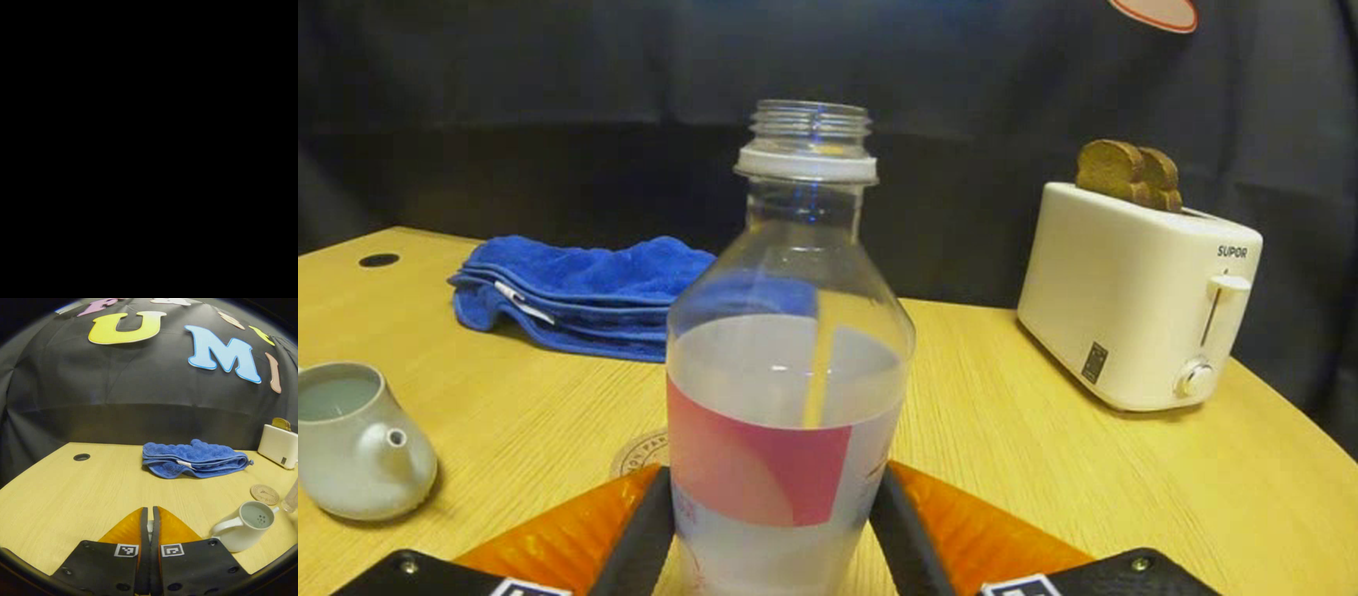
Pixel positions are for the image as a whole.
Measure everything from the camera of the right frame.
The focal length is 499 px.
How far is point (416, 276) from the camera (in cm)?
47.5
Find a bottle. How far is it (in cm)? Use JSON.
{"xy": [786, 386], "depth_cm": 9.8}
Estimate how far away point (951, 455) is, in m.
0.26
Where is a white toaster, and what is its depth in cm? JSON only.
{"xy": [1137, 293], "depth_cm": 27.4}
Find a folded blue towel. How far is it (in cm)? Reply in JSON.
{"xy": [583, 291], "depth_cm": 37.2}
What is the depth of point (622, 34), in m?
0.48
